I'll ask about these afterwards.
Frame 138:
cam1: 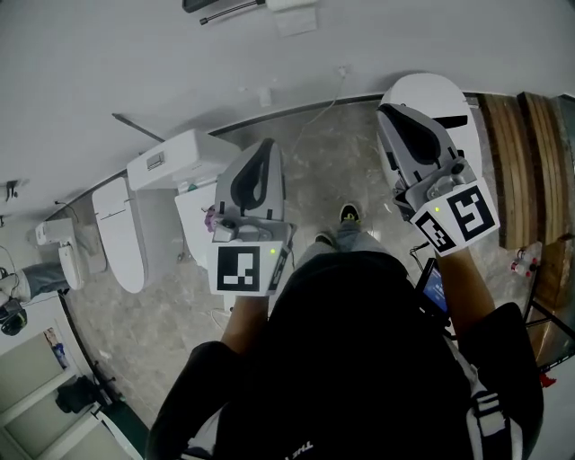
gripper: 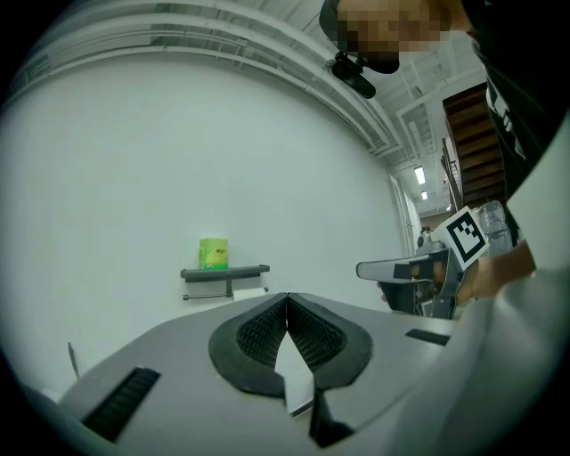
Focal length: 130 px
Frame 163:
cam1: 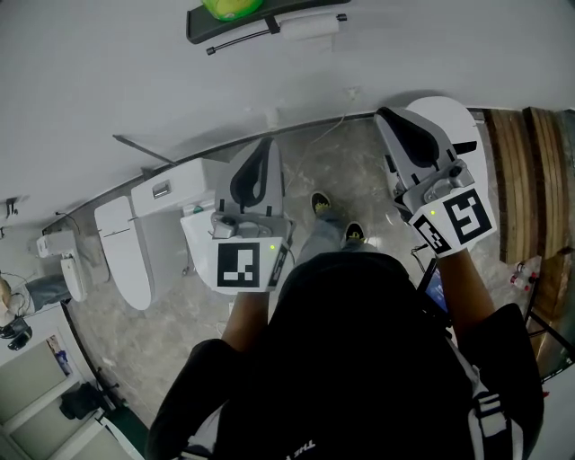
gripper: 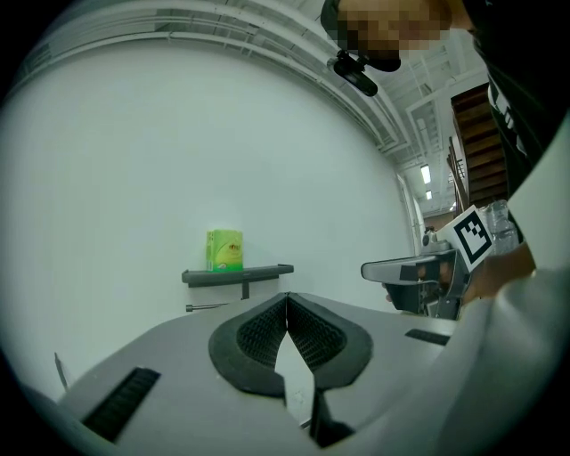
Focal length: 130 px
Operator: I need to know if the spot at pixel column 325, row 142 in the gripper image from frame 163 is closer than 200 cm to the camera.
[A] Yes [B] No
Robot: A
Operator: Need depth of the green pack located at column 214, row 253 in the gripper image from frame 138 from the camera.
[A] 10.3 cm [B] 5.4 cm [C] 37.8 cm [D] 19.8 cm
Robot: C
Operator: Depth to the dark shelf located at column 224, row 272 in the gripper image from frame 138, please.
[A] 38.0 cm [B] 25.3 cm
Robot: A
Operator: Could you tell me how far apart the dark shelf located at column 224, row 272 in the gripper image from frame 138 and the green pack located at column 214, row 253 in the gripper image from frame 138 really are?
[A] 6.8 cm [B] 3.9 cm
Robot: A
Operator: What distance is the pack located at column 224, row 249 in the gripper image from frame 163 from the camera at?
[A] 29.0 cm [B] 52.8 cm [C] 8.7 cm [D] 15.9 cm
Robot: A
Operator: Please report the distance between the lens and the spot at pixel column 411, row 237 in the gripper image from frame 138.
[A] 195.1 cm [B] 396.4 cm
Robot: A
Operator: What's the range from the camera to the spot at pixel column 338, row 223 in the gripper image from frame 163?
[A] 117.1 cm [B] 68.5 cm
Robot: B
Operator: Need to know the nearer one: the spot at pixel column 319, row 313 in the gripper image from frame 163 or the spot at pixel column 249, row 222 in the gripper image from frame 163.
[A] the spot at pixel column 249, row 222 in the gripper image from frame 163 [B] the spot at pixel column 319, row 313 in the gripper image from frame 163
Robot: B
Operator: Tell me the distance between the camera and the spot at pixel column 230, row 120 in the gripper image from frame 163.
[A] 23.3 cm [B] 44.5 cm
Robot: B
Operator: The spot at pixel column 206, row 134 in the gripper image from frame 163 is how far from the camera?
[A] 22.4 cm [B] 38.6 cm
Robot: B
